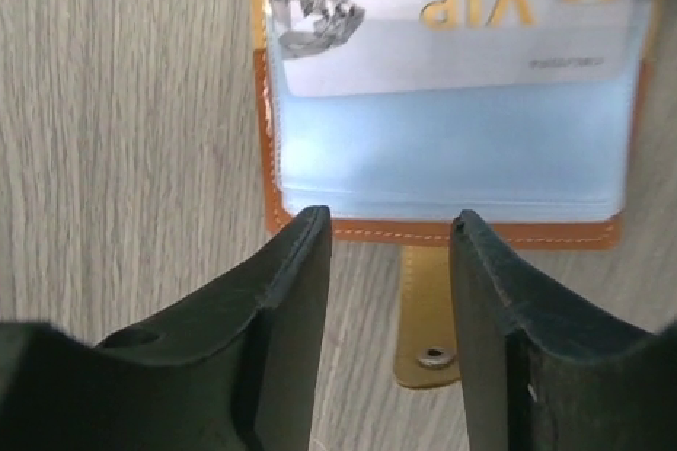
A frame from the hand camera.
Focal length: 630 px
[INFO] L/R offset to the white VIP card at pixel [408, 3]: Right: 5 mm.
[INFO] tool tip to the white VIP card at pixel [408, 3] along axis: 39 mm.
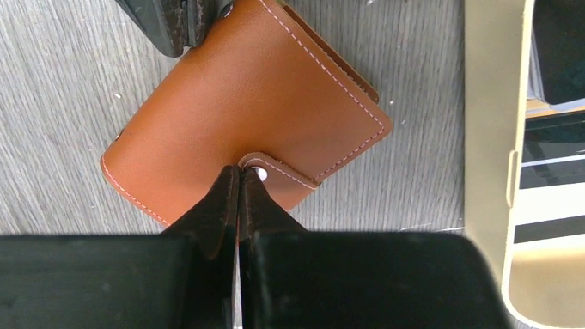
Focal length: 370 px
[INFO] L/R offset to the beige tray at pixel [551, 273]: Right: 155 mm.
